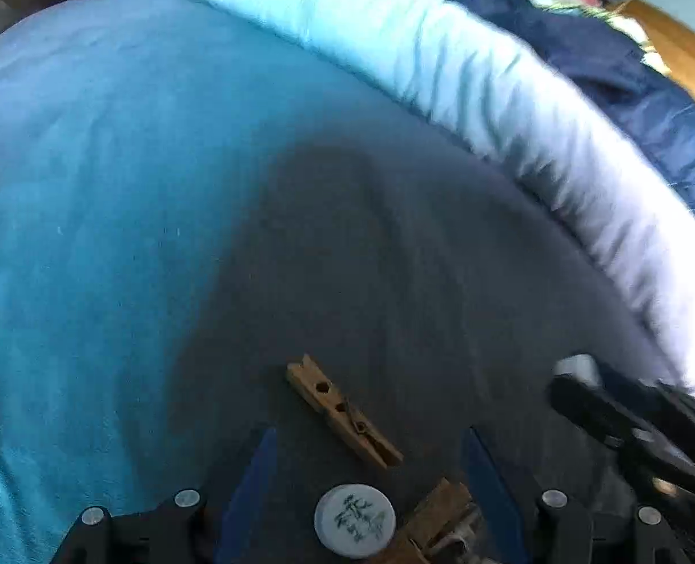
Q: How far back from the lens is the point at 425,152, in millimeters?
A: about 275 millimeters
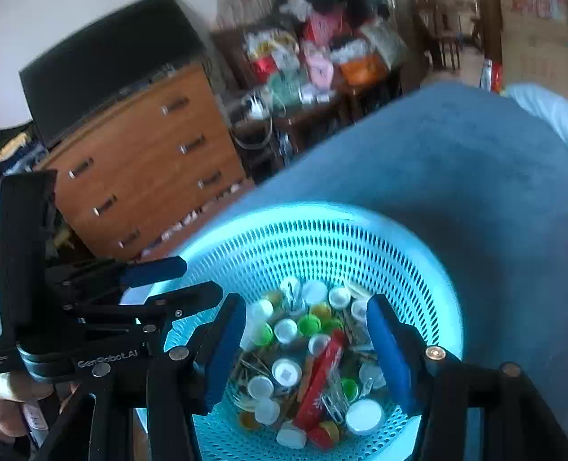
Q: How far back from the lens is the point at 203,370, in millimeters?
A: about 77 millimeters
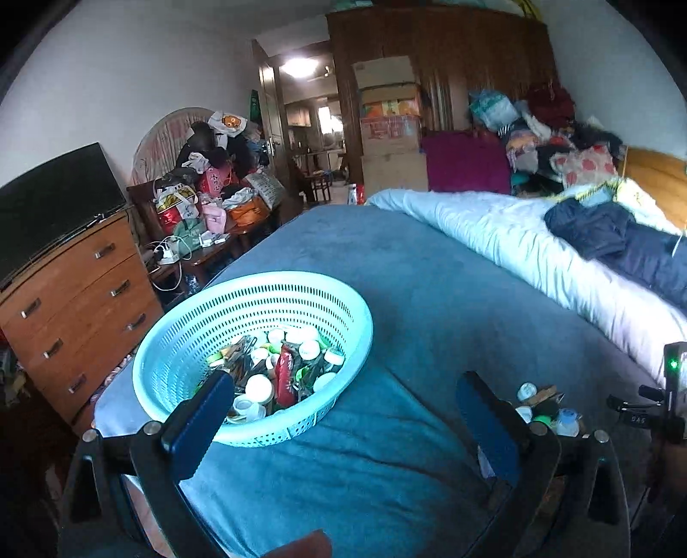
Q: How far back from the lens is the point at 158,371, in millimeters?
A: about 302 millimeters
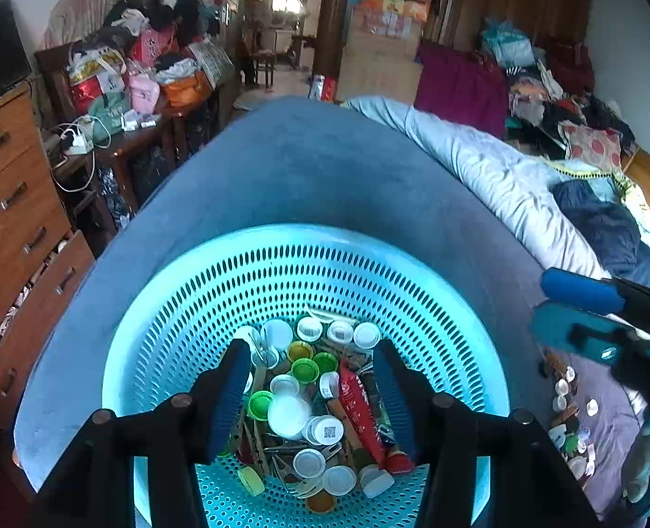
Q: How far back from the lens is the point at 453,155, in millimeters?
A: about 769 millimeters
